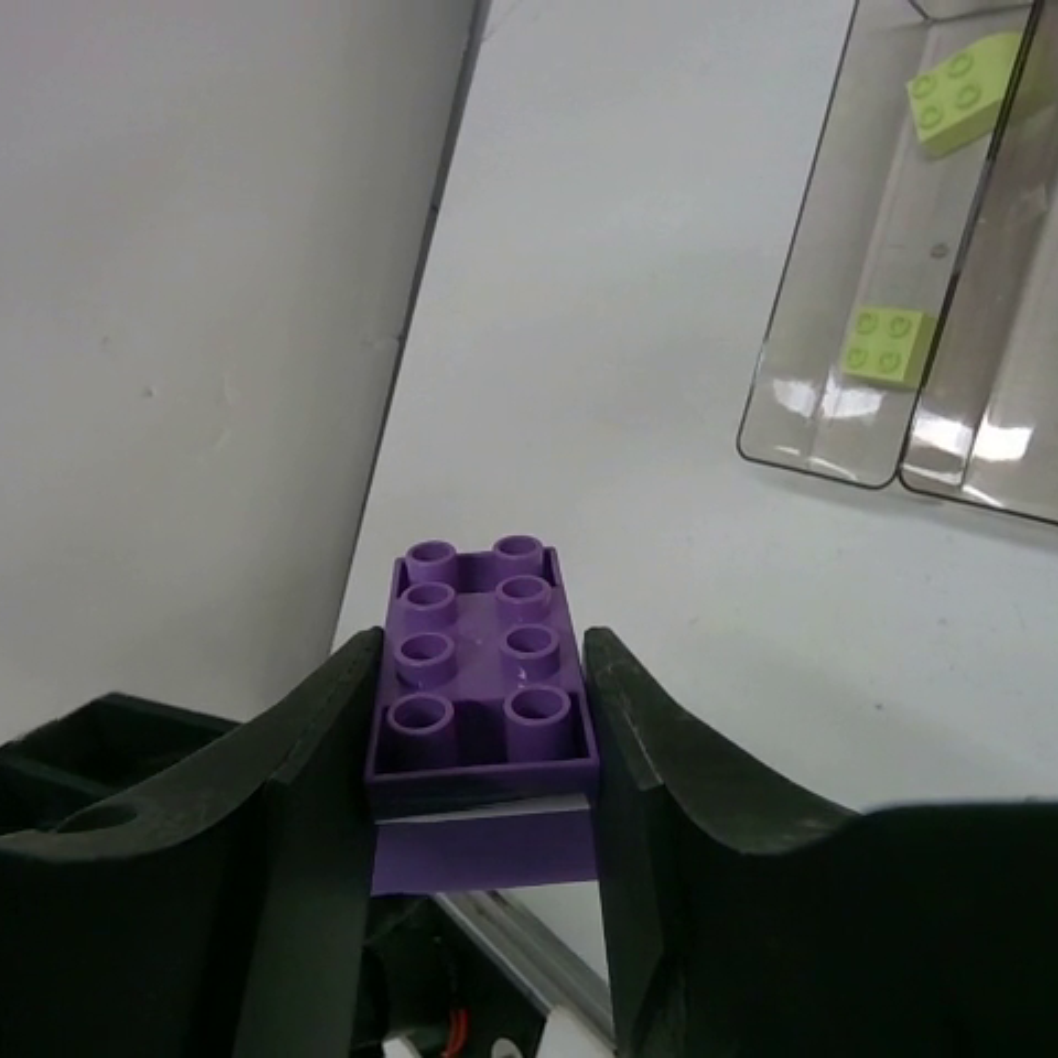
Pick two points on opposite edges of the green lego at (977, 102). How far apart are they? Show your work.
Physical size ≈ 3.6 cm
Edges: (952, 58), (993, 128)
Size in the image = √((993 − 952)² + (128 − 58)²) = 81 px
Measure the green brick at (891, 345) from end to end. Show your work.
Physical size ≈ 3.5 cm
Edges: (850, 334), (926, 356)
Size in the image = √((926 − 850)² + (356 − 334)²) = 79 px
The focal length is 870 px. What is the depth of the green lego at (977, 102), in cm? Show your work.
Depth = focal length × physical size / size in the image = 870 × 3.6 / 81 = 38.7 cm
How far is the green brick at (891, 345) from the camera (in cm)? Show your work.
Depth = focal length × physical size / size in the image = 870 × 3.5 / 79 = 38.5 cm
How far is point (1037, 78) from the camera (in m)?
0.37
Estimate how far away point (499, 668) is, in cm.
13.1
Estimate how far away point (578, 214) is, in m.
0.58
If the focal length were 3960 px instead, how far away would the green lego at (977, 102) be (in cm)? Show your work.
Depth = focal length × physical size / size in the image = 3960 × 3.6 / 81 = 176.0 cm
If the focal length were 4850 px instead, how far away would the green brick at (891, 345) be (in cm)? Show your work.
Depth = focal length × physical size / size in the image = 4850 × 3.5 / 79 = 214.9 cm
